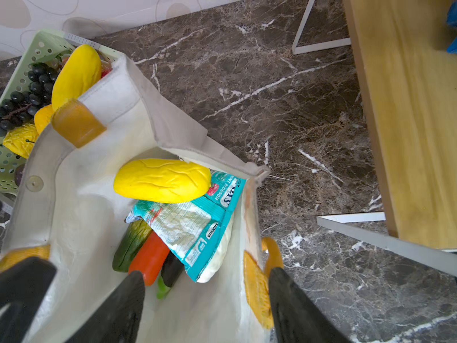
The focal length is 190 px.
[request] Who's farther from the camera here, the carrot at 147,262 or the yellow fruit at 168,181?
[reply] The farther one is the carrot.
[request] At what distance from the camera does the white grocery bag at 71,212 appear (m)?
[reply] Around 0.202 m.
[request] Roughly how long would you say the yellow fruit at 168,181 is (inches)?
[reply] around 4.6 in
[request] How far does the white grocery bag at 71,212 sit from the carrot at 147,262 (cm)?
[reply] Somewhere around 11.6 cm.
